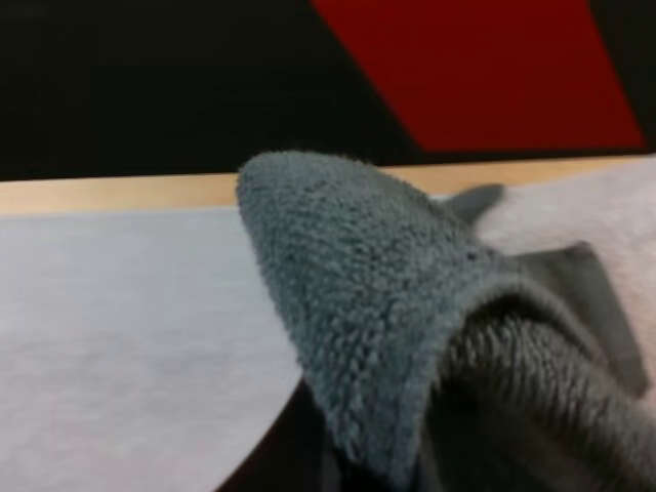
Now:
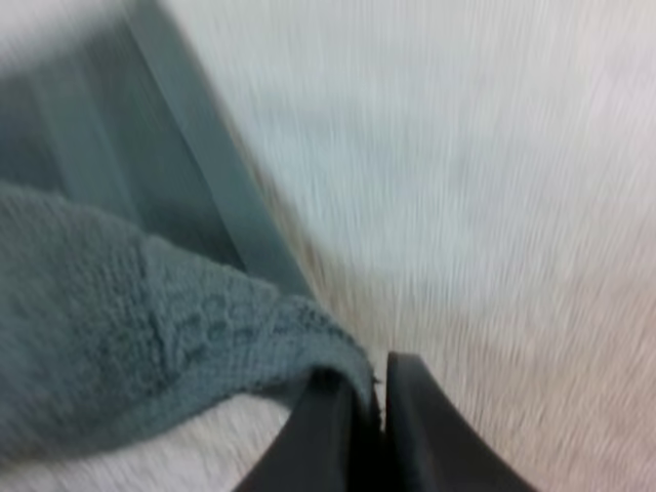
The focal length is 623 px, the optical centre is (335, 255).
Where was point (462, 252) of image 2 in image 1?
out of view
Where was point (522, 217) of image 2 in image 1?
out of view
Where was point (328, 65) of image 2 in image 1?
out of view
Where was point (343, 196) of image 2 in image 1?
out of view
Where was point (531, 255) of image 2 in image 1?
out of view
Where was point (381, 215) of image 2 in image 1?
out of view
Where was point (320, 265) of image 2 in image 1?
out of view
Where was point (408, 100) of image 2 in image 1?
out of view
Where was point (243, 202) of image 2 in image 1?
out of view
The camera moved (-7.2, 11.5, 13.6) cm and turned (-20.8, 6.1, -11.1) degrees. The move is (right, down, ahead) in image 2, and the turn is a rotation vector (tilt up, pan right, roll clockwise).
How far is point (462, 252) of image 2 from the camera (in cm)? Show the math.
In image 1: out of view, so can't triangulate
Depth ≈ 26.5 cm
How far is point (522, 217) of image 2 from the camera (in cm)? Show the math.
In image 1: out of view, so can't triangulate
Depth ≈ 26.6 cm
